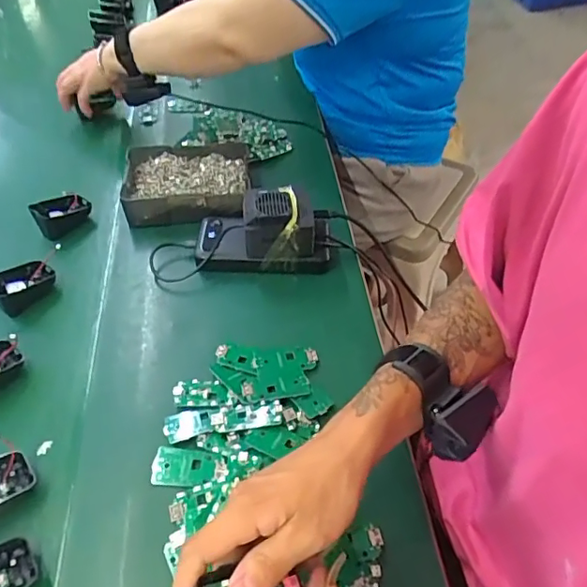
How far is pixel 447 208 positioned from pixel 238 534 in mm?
893

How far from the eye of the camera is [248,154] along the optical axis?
2.499 ft

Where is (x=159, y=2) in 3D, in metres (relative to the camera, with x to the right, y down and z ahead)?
(-0.306, -0.666, 1.222)

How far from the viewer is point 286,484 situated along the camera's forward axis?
1.089ft

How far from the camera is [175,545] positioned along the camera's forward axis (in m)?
0.424

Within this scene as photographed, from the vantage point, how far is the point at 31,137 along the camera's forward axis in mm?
947

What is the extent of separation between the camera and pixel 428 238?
1.025m

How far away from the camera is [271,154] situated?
31.11 inches

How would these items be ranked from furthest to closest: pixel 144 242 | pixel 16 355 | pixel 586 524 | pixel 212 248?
pixel 144 242
pixel 212 248
pixel 16 355
pixel 586 524

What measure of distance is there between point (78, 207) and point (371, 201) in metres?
0.489

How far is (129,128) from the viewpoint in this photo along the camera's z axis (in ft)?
2.976

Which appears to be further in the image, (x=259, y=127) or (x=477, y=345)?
(x=259, y=127)

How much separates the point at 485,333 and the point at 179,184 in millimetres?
447

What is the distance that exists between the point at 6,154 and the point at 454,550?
3.075 feet

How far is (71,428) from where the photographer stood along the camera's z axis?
50.1 cm

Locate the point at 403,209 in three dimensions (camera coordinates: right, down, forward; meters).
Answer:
(0.200, -0.152, 0.968)

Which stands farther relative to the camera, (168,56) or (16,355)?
(168,56)

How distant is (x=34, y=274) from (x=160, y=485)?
31.3 centimetres

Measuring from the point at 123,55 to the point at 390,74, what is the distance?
15.52 inches

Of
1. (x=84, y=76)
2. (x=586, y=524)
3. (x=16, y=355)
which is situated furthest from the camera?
(x=84, y=76)

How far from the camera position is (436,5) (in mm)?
790

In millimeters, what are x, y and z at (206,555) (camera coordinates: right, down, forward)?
(-51, 153, 312)
